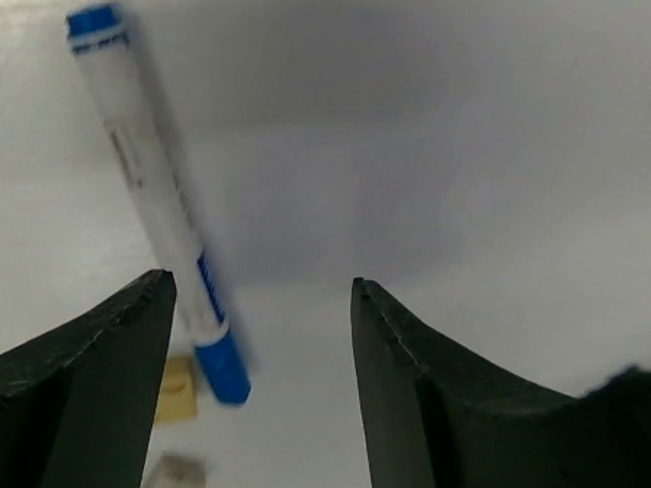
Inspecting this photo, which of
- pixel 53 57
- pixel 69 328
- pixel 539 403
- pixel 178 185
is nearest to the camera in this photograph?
pixel 539 403

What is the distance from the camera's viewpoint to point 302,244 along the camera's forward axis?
20.3 cm

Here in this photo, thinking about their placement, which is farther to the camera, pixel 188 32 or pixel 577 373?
pixel 577 373

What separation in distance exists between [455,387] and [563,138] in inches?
6.34

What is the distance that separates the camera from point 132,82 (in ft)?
0.508

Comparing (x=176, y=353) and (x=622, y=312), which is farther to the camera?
(x=622, y=312)

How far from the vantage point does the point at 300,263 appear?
207 mm

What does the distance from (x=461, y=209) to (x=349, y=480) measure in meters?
0.139

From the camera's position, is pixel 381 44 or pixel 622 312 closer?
pixel 381 44

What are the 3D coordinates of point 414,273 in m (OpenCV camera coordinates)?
(0.034, 0.011, 0.223)

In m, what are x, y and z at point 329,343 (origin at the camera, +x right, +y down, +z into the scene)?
(0.001, 0.039, 0.228)

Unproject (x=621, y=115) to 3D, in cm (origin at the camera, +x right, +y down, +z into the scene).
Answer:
(10.7, -4.7, 21.3)

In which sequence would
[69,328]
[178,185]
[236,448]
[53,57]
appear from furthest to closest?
1. [236,448]
2. [178,185]
3. [53,57]
4. [69,328]

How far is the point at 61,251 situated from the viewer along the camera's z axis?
0.181 metres

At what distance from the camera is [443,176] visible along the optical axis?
206 mm

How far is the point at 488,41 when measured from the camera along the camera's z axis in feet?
0.611

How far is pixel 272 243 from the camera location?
0.655ft

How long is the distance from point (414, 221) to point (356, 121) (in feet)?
0.151

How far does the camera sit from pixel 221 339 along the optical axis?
0.200 m

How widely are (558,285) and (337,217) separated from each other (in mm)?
105

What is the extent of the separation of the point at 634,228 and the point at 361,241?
4.62 inches

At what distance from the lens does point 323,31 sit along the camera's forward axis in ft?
0.559
